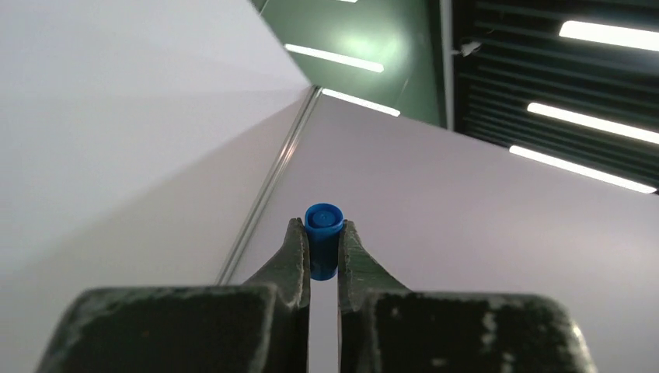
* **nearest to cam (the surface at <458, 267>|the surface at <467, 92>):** the surface at <458, 267>
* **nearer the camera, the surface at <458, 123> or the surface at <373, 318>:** the surface at <373, 318>
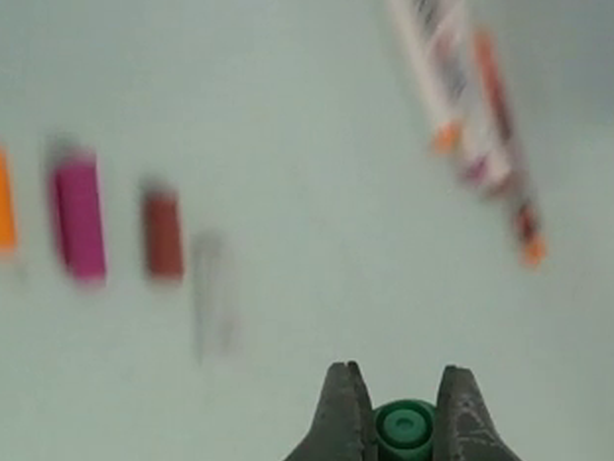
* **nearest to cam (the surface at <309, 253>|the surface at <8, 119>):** the surface at <8, 119>
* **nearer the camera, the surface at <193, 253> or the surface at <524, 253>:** the surface at <193, 253>
